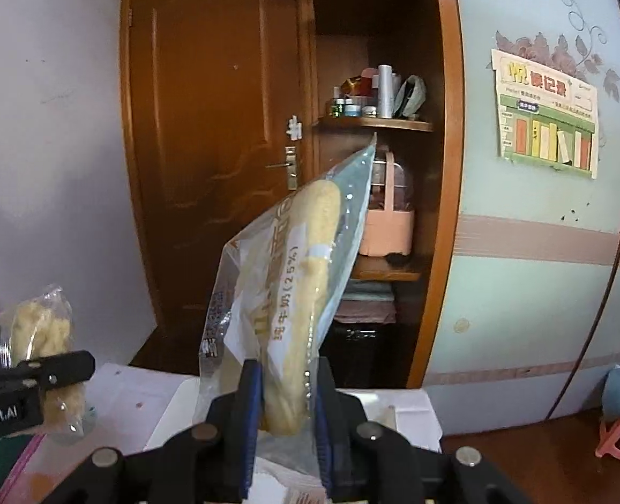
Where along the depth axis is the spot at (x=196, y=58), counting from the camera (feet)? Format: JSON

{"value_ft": 4.0}

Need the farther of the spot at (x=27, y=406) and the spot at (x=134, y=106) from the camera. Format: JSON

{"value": "spot at (x=134, y=106)"}

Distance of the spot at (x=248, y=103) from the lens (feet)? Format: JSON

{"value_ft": 4.2}

